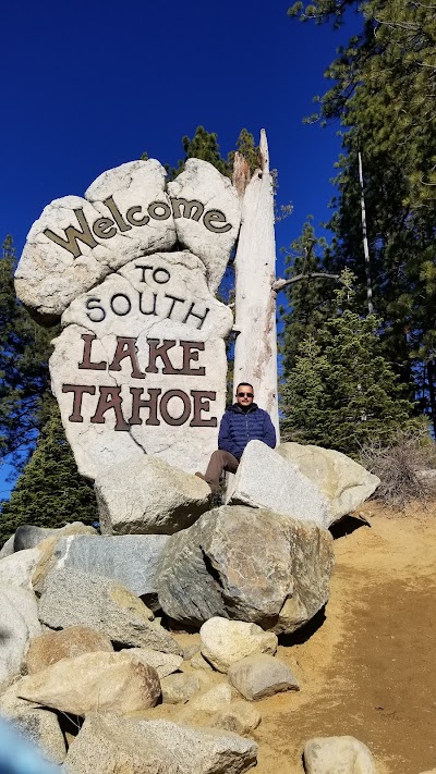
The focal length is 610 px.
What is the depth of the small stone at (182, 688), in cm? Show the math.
Opposite edges: (161, 688), (200, 688)
Actual span ≈ 21.7 cm
Apparent span = 200 - 161 = 39 px
Distance from the camera = focal length × actual span / apparent span = 610 × 21.7 / 39 = 339.4 cm
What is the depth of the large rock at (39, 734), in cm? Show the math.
Opposite edges: (5, 714), (58, 763)
Actual span ≈ 34.6 cm
Apparent span = √((58 - 5)² + (763 - 714)²) = 72 px
Distance from the camera = focal length × actual span / apparent span = 610 × 34.6 / 72 = 293.1 cm
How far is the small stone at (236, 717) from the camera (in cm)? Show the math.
Opposite edges: (211, 718), (261, 718)
Actual span ≈ 25.3 cm
Apparent span = 261 - 211 = 50 px
Distance from the camera = focal length × actual span / apparent span = 610 × 25.3 / 50 = 308.7 cm
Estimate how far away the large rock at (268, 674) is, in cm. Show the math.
Opposite edges: (230, 683), (291, 670)
Actual span ≈ 35.1 cm
Apparent span = √((291 - 230)² + (683 - 670)²) = 62 px
Distance from the camera = focal length × actual span / apparent span = 610 × 35.1 / 62 = 345.3 cm
